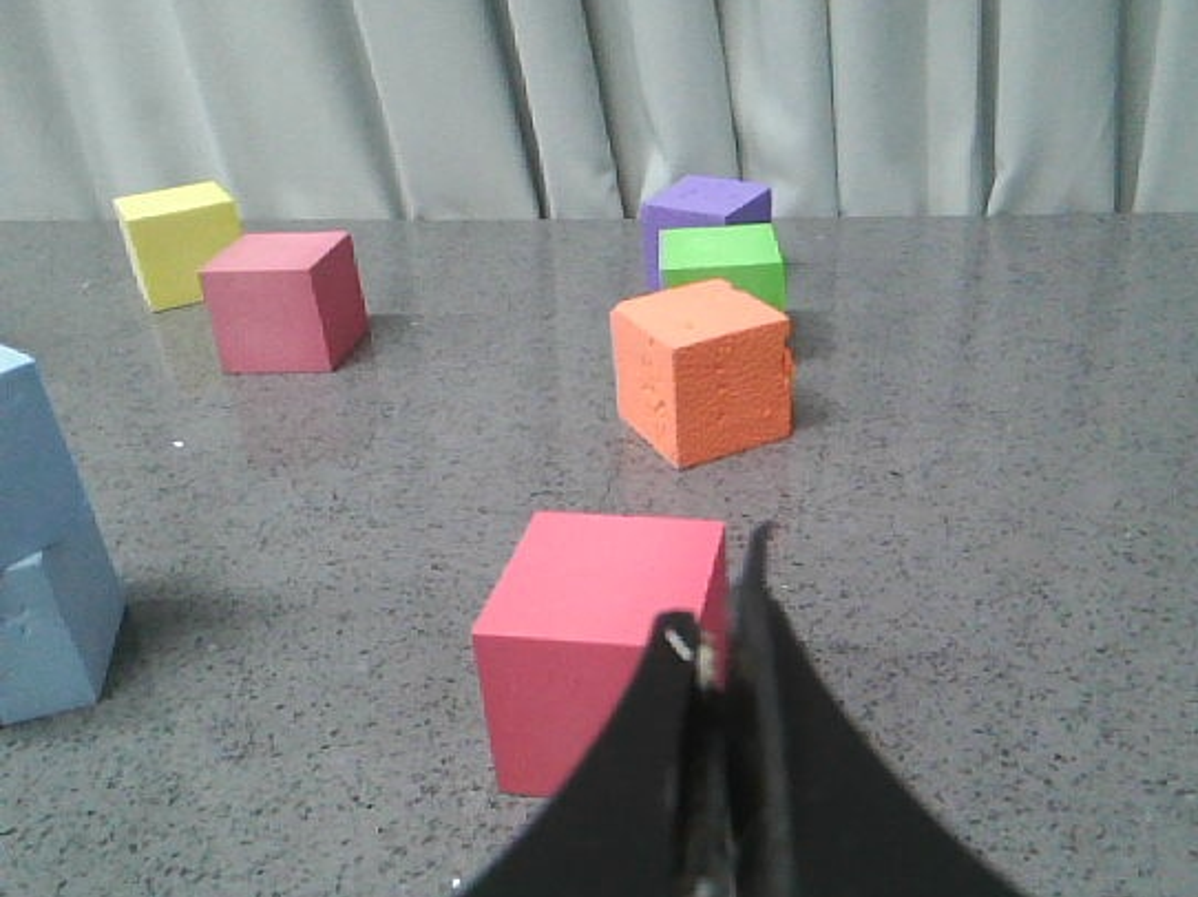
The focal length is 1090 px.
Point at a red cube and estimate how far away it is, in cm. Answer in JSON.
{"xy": [281, 294], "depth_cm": 57.2}
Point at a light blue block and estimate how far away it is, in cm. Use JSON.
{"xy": [60, 595], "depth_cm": 35.4}
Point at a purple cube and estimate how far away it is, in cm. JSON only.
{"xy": [699, 197], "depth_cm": 65.0}
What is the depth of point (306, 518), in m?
0.463
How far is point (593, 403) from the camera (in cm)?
54.6
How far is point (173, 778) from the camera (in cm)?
33.6
